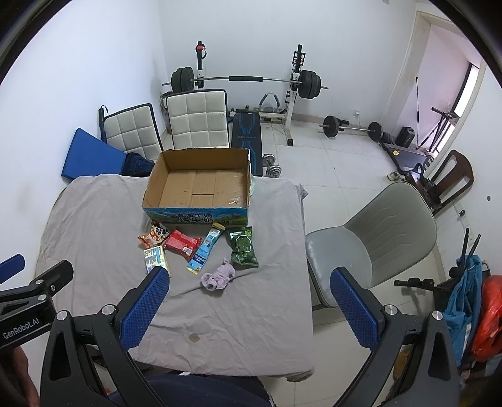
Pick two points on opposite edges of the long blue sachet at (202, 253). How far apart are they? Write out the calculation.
Actual size ≈ 17.5 cm
Edges: (191, 272), (220, 224)
Apparent size = √((220 - 191)² + (272 - 224)²) = 56 px
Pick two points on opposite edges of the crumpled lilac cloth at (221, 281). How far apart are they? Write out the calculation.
Actual size ≈ 5.5 cm
Edges: (214, 271), (225, 287)
Apparent size = √((225 - 214)² + (287 - 271)²) = 19 px
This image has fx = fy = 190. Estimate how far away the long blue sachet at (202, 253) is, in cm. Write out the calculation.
Distance from the camera = focal length × actual size / apparent size = 190 × 17.5 / 56 = 59.4 cm
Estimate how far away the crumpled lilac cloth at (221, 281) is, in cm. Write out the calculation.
Distance from the camera = focal length × actual size / apparent size = 190 × 5.5 / 19 = 55.0 cm
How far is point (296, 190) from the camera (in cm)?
72.8
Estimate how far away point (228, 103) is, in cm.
208.6
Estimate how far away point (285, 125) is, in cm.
213.5
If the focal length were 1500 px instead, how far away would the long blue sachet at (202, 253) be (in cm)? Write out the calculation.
Distance from the camera = focal length × actual size / apparent size = 1500 × 17.5 / 56 = 468.8 cm
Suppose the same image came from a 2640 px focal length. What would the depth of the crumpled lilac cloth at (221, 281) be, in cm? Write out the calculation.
Distance from the camera = focal length × actual size / apparent size = 2640 × 5.5 / 19 = 764.2 cm
